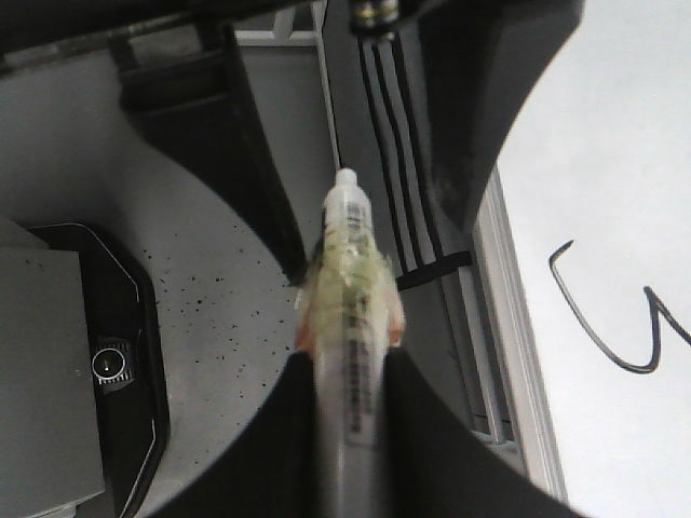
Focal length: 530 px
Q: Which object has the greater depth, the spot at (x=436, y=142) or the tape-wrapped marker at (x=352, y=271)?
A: the spot at (x=436, y=142)
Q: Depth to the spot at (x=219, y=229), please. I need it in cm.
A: 109.8 cm
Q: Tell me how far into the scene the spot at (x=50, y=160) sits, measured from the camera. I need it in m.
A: 1.052 m
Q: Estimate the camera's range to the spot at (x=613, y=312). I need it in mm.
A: 269 mm
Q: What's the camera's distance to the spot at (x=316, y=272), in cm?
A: 13.0 cm
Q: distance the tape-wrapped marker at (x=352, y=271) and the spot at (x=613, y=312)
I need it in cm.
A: 19.9 cm
